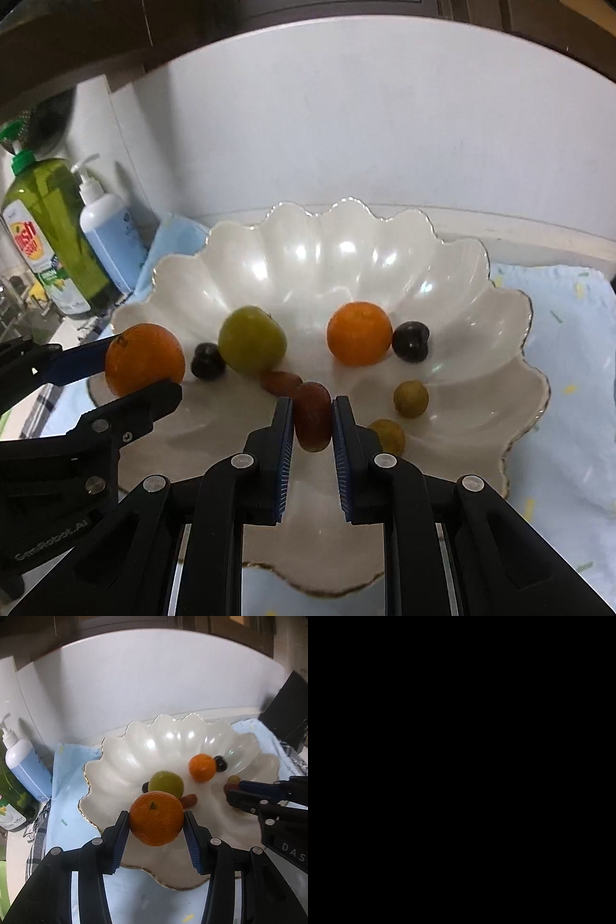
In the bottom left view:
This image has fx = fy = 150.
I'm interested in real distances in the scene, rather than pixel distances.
the point at x=255, y=694 ↔ the point at x=144, y=803 distance: 466 mm
camera-nearest of the point at x=34, y=799 and the point at x=274, y=815: The point at x=274, y=815
distance the point at x=74, y=781 to the point at x=34, y=799: 99 mm
the point at x=144, y=803 z-depth: 107 mm
